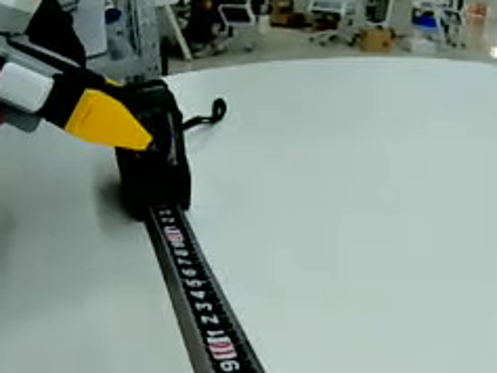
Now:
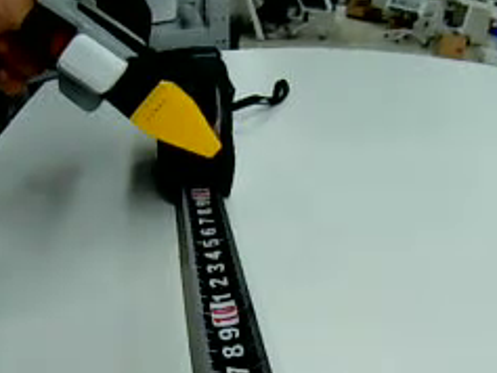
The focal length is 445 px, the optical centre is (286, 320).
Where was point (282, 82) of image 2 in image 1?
[219, 101]
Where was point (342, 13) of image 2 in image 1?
[266, 23]
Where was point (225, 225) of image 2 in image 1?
[193, 232]
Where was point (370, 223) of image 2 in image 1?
[319, 214]
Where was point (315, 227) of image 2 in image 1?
[271, 224]
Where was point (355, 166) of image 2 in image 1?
[299, 167]
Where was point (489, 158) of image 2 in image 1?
[420, 143]
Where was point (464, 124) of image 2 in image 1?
[394, 116]
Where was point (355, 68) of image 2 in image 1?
[286, 77]
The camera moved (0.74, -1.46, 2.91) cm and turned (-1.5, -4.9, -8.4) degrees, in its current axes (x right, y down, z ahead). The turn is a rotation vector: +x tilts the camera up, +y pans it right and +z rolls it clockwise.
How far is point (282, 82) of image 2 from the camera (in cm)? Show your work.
Match in image 1: (219, 101)
Lens distortion: too large to triangulate
Depth by eye ≈ 39.4 cm
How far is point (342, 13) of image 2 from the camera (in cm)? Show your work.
Match in image 1: (266, 23)
Lens distortion: too large to triangulate
Depth by eye ≈ 398.3 cm
